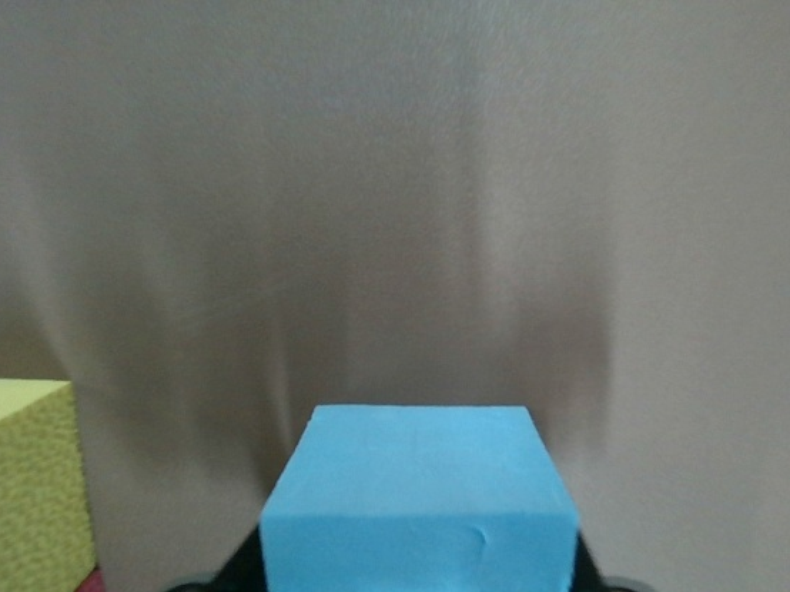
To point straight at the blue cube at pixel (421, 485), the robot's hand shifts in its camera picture up.
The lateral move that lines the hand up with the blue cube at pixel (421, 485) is 0.004 meters to the right.
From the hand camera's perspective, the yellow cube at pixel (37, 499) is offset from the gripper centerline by 0.027 meters up.
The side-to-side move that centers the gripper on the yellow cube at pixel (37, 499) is 0.094 meters to the left.
